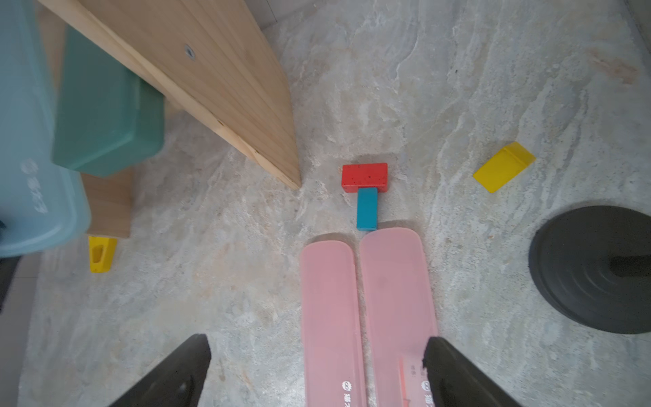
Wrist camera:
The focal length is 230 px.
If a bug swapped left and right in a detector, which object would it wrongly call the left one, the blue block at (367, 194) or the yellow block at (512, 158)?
the yellow block
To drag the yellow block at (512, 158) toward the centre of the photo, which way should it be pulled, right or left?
left
